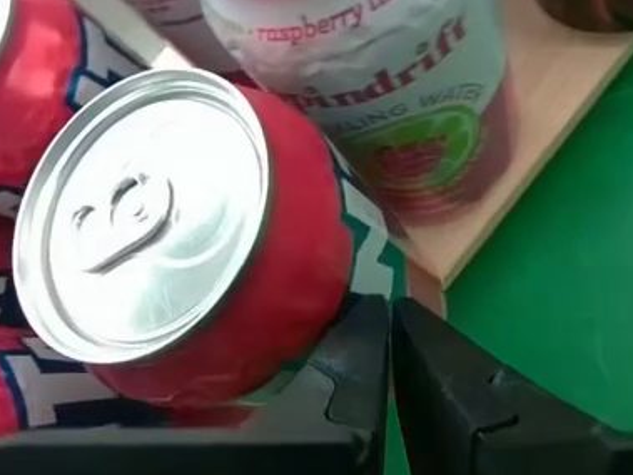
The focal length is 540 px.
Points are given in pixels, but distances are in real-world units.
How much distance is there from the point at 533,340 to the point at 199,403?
0.158 meters

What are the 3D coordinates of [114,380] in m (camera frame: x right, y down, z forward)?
(-0.035, 0.025, 0.095)

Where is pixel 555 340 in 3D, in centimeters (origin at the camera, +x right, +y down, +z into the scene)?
(9.4, 4.0, 21.0)

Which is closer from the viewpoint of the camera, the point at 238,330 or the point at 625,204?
the point at 238,330

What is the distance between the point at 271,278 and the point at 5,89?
0.087 metres

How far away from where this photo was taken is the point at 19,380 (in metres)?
0.118

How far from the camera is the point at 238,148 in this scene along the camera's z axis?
0.090m

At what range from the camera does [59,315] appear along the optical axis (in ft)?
0.303

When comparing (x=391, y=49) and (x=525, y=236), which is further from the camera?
(x=525, y=236)

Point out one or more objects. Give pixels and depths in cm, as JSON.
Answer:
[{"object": "red can", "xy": [176, 245], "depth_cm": 8.9}]

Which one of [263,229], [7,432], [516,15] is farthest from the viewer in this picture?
[516,15]

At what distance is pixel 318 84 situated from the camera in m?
0.112

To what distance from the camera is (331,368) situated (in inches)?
2.87

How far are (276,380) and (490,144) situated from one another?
100mm

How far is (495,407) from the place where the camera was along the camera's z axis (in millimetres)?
62

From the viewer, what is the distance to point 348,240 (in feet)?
0.322

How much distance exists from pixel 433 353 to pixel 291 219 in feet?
0.099

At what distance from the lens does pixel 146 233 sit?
0.296ft
